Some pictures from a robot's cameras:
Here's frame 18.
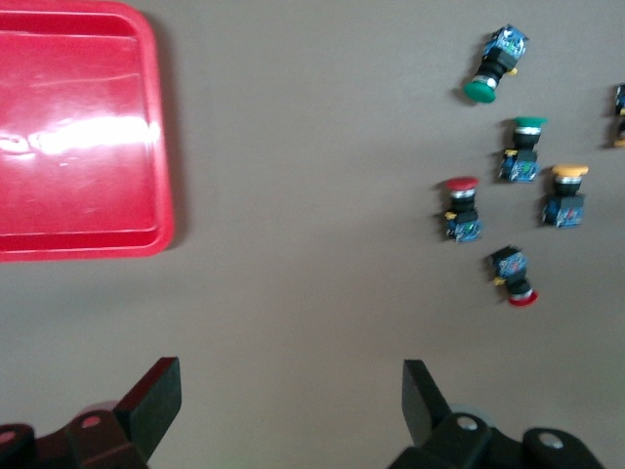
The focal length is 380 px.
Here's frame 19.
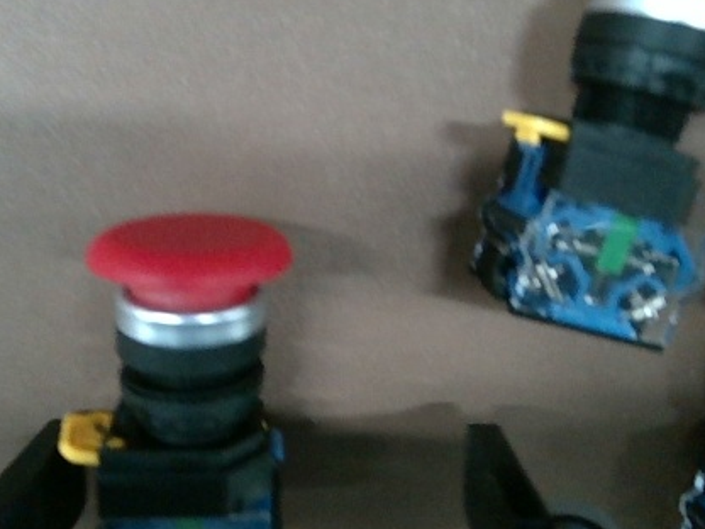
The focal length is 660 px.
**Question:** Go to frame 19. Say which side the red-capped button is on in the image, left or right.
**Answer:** left

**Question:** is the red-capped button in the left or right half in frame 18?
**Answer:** right

